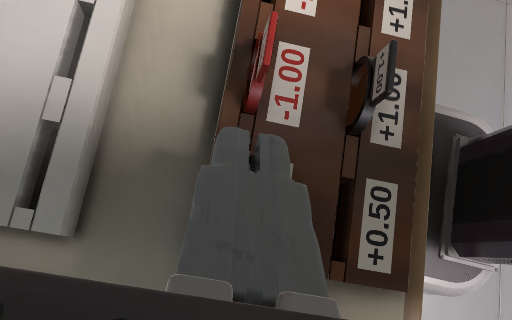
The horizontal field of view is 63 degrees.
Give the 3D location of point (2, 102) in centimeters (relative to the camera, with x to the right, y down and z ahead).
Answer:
(-11.0, -2.5, 18.2)

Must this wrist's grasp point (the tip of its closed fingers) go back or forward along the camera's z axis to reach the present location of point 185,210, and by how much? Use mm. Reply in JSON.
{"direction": "forward", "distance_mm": 49}

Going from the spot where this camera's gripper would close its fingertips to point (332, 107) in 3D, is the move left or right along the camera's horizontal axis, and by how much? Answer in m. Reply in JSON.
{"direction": "right", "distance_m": 0.041}

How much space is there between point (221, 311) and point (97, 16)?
0.17m

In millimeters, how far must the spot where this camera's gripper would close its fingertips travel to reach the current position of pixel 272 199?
43

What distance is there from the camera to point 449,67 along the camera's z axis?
1222 millimetres

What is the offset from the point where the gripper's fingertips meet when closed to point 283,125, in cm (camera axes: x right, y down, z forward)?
(1.7, -1.8, 4.4)

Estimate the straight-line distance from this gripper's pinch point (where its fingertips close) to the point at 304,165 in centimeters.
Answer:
4.9

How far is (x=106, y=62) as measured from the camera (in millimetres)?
193

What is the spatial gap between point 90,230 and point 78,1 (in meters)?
0.11

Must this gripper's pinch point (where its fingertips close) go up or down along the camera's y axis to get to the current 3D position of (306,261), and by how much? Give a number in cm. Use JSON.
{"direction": "down", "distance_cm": 2.1}

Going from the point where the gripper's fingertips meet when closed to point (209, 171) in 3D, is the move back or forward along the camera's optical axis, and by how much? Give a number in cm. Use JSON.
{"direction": "back", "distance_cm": 3.8}

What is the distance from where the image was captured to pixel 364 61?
198mm

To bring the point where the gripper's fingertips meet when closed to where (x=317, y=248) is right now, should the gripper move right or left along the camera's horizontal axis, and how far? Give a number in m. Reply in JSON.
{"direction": "right", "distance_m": 0.018}

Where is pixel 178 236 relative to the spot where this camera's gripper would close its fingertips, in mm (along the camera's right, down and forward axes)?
(-33, 35, 46)

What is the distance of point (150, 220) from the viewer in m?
0.20

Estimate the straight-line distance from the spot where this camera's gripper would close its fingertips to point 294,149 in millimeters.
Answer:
48

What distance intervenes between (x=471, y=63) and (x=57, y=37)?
129.7cm

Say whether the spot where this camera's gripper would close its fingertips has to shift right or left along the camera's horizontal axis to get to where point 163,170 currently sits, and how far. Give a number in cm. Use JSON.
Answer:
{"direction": "left", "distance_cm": 4.2}

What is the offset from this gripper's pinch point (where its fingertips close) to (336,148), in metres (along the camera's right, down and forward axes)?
(0.042, -0.007, 0.046)
